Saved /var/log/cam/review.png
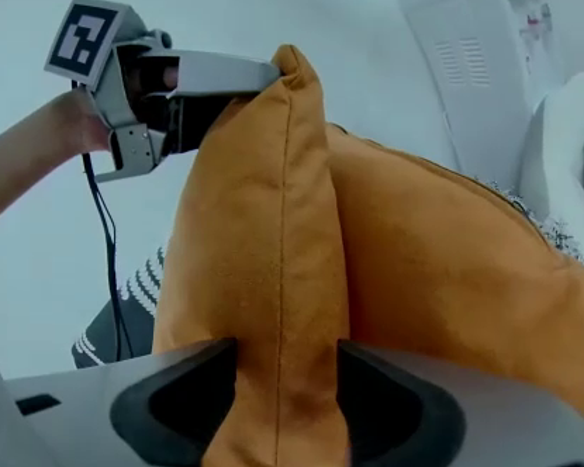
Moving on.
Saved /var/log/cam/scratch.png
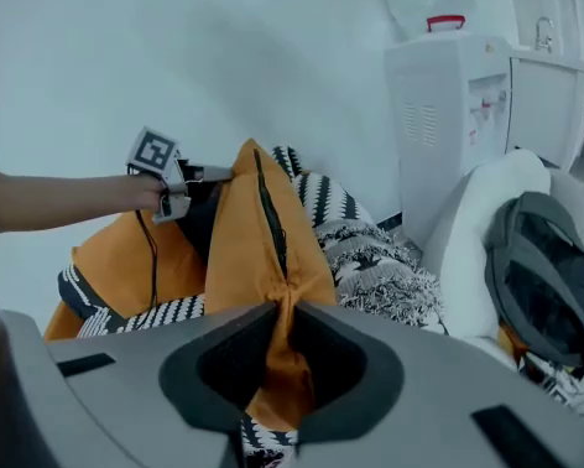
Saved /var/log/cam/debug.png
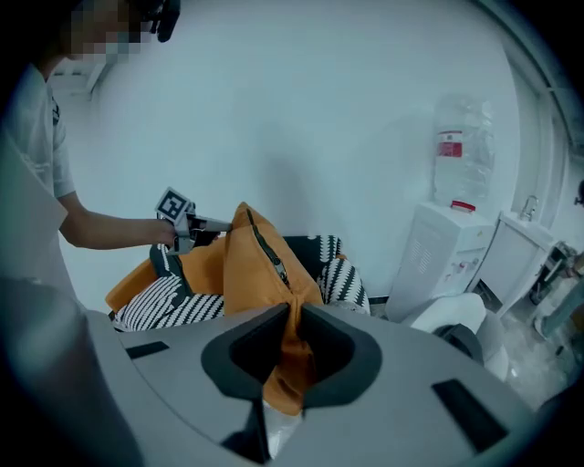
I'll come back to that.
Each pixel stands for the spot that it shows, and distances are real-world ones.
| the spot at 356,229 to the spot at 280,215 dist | 15.9 inches |
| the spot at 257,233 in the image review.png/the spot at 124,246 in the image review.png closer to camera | the spot at 257,233 in the image review.png |
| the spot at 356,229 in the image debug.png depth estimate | 27.0 inches |
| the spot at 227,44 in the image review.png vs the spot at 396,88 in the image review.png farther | the spot at 396,88 in the image review.png |
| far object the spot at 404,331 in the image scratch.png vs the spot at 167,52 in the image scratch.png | the spot at 167,52 in the image scratch.png |
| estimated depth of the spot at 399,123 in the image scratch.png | 21.2 inches |
